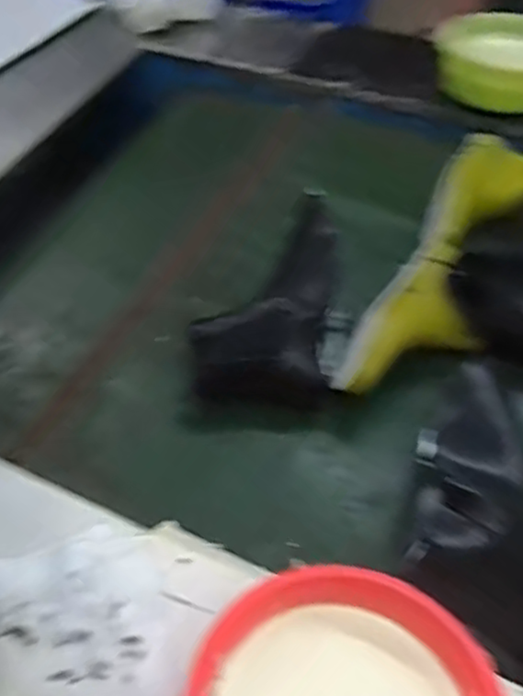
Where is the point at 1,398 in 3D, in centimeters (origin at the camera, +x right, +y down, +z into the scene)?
(-27.5, 5.3, 69.7)

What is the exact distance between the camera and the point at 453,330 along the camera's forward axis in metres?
0.69

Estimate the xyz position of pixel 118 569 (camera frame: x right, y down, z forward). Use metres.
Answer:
(-0.114, 0.176, 0.524)

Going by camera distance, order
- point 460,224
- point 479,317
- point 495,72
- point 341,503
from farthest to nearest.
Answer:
1. point 495,72
2. point 460,224
3. point 479,317
4. point 341,503

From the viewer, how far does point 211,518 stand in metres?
0.64

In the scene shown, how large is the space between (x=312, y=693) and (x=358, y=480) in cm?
22.7

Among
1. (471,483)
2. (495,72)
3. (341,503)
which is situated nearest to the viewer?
(471,483)

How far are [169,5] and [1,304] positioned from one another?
0.68 meters

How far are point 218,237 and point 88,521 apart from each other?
435mm

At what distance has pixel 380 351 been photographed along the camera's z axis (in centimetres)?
66.1

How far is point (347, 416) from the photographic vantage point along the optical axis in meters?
0.67

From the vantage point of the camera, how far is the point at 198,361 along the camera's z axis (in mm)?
681

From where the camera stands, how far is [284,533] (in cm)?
63.0

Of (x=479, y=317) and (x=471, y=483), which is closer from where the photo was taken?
(x=471, y=483)

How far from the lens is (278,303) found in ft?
2.31

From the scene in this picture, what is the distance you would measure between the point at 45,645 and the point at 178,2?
1.06m

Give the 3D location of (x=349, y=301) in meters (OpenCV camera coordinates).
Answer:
(0.095, -0.049, 0.774)

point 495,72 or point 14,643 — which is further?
point 495,72

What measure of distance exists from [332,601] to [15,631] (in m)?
0.23

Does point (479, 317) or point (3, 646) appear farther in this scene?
point (479, 317)

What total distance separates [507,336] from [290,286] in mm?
219

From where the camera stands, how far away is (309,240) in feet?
2.40

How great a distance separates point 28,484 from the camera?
0.58 m
